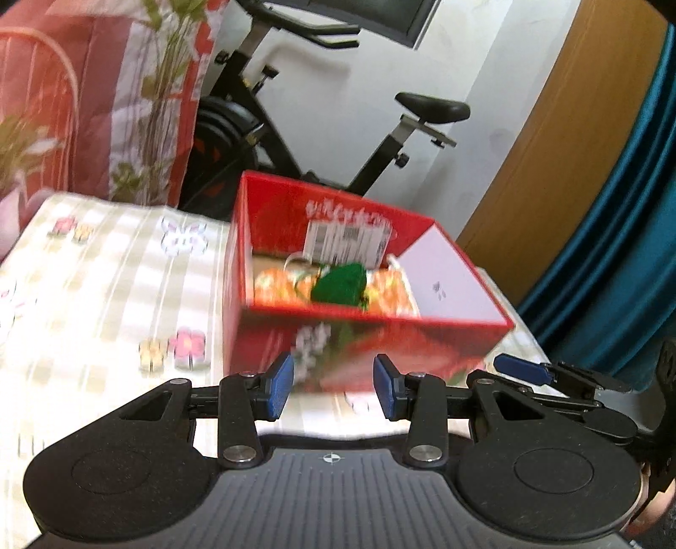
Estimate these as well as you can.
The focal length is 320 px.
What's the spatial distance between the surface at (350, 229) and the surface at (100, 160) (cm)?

~53.5 centimetres

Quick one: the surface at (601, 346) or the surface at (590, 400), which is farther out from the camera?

the surface at (601, 346)

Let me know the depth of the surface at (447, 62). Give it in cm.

~97.2 centimetres

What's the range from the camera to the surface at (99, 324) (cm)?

~27.1 centimetres

